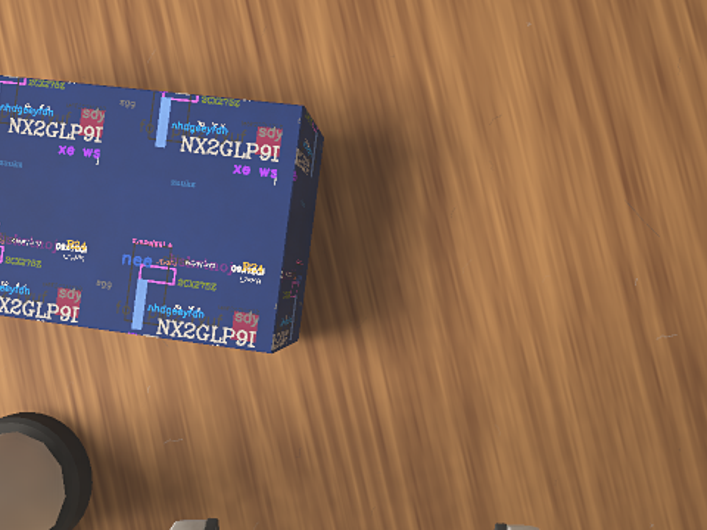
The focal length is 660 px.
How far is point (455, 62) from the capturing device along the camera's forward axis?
0.42 meters

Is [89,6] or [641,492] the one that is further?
[89,6]

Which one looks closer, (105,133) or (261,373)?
(105,133)

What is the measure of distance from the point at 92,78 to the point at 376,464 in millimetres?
317

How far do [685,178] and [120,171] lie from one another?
334 millimetres

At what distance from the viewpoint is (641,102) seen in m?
0.41

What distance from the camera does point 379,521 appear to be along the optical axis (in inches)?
16.56

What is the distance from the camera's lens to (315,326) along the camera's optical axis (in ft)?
1.40

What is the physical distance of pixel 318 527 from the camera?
42.4cm

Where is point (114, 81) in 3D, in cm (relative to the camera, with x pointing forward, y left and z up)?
(44.4, 16.1, 12.3)

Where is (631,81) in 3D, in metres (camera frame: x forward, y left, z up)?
(0.413, -0.172, 0.114)

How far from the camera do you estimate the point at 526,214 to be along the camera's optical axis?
1.369 ft

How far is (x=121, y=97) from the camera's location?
1.180 ft

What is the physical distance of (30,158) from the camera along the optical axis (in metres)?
0.36

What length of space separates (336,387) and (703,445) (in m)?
0.23

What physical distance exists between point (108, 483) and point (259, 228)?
0.711 feet

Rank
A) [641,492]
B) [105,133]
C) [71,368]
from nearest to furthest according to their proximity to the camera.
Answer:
[105,133] → [641,492] → [71,368]
